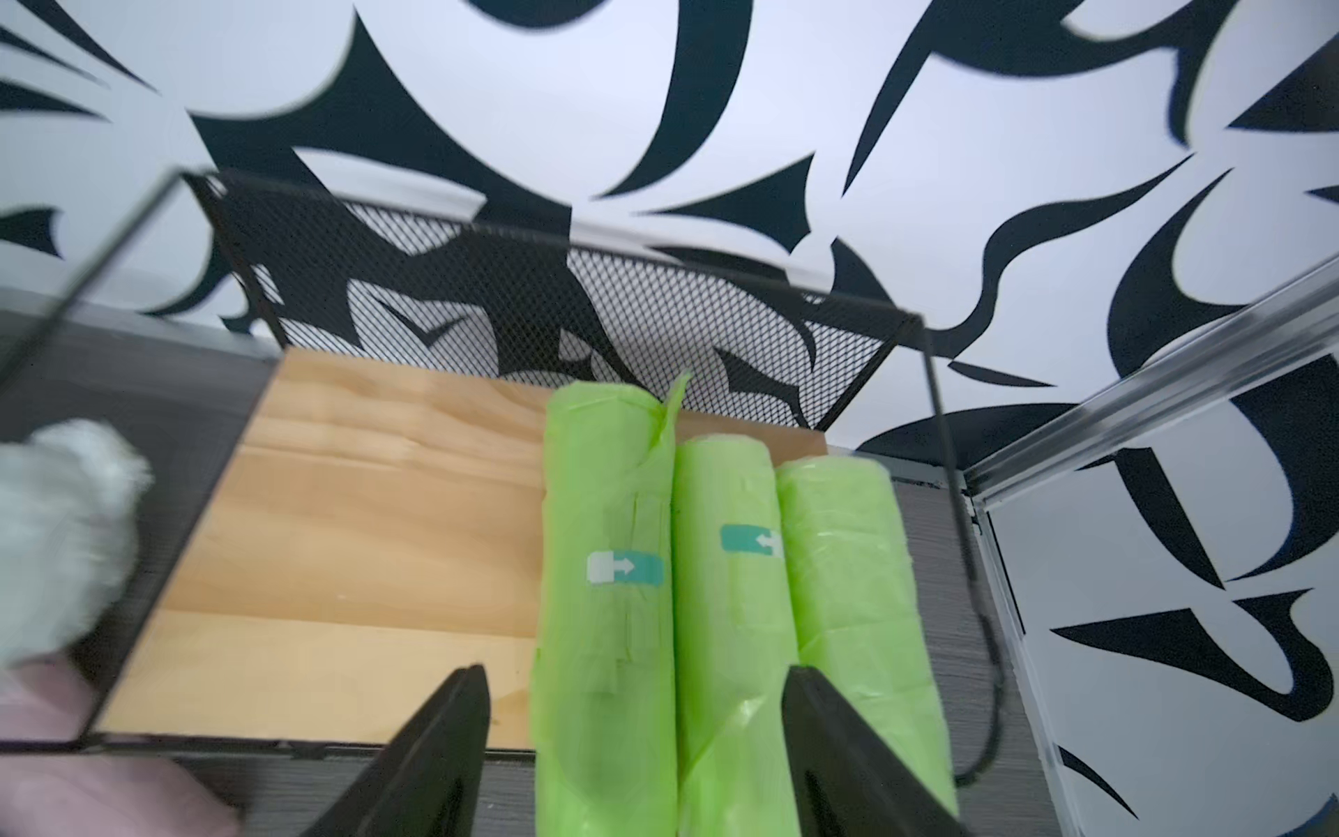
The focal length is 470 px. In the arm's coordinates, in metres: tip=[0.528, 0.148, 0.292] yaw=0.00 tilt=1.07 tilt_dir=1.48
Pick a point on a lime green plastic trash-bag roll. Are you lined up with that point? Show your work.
Lime green plastic trash-bag roll: pixel (848, 556)
Where the gripper would land if lowered vertically: (616, 712)
Gap right in the picture ≈ 0.089 m
Gap up in the picture ≈ 0.051 m
Picture right, in the arm's axes = (cos(yaw), sin(yaw)) = (cos(0.00), sin(0.00)) = (1.000, 0.000)
Picture up, in the arm's axes = (-sin(yaw), cos(yaw)) = (0.000, 1.000)
Move = gap right × picture right + gap up × picture up = 0.089 × (1.000, 0.000) + 0.051 × (0.000, 1.000) = (0.089, 0.051) m
Goal = tip + move = (0.528, 0.148) + (0.089, 0.051) = (0.617, 0.199) m
Length of the move = √(0.089² + 0.051²) = 0.103 m
Lined up (within 0.02 m)? 0.103 ≥ 0.02, so no
